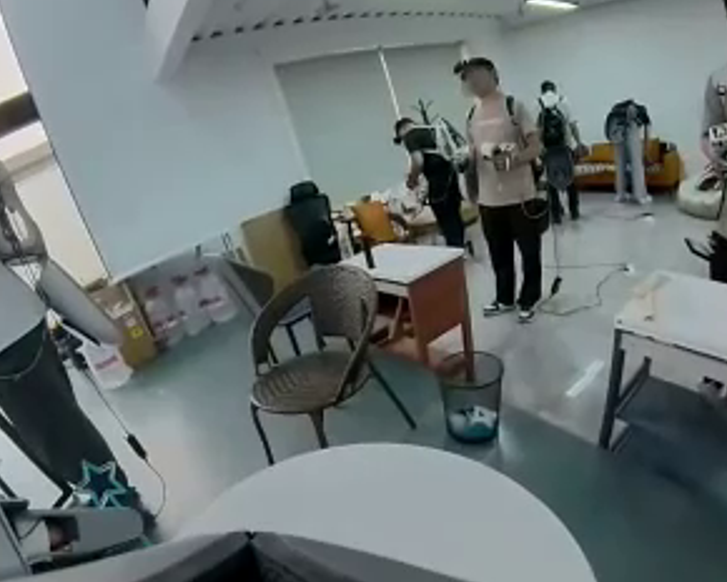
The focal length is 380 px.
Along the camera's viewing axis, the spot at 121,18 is 2.96 metres out.
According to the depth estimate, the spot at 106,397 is 2.47 metres from the camera.
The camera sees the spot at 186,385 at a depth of 2.43 metres.
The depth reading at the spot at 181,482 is 1.55 metres.
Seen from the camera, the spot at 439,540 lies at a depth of 0.39 metres.
